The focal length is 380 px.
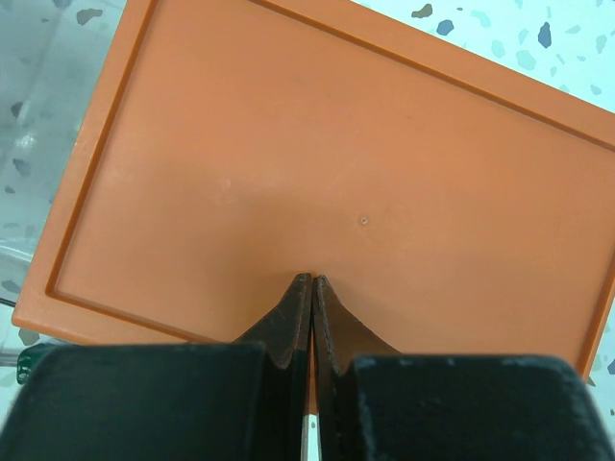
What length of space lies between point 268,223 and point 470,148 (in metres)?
0.090

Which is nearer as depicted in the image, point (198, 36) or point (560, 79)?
point (198, 36)

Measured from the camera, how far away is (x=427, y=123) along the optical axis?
156 millimetres

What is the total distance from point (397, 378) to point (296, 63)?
144mm

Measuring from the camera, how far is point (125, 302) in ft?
0.472

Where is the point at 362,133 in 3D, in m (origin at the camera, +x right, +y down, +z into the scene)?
(0.019, -0.042, 0.154)

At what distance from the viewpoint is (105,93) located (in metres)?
0.139

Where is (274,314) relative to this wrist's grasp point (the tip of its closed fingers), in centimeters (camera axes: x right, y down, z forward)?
(-0.9, 0.3, -4.8)

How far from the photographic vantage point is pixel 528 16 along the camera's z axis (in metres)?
0.317

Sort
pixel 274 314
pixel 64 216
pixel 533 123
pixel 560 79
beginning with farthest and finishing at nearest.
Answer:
pixel 560 79 → pixel 533 123 → pixel 64 216 → pixel 274 314

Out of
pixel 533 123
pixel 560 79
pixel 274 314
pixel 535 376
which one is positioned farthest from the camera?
pixel 560 79

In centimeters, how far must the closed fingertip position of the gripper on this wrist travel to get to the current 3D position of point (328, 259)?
1.1

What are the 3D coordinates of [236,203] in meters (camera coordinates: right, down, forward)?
(-0.031, -0.013, 0.148)

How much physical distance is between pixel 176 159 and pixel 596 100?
14.14 inches

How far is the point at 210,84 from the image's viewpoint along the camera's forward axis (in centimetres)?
14.6

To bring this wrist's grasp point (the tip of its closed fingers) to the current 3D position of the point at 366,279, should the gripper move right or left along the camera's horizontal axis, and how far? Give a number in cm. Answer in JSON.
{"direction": "right", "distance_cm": 2.2}

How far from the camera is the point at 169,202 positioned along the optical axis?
145mm

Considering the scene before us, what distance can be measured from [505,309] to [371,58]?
0.394 feet

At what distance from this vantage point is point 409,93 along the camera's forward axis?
0.155 m

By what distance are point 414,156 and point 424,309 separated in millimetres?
64

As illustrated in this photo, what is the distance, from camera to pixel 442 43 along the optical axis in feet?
0.503

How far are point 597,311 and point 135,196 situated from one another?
0.658 ft

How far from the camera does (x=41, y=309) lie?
13.7 cm

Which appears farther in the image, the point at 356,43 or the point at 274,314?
the point at 356,43

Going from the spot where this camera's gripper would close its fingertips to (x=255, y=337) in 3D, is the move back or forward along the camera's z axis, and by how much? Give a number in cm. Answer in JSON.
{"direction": "back", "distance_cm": 6.5}

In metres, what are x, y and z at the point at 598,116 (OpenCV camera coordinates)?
(0.123, -0.052, 0.162)

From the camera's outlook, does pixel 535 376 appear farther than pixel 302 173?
No
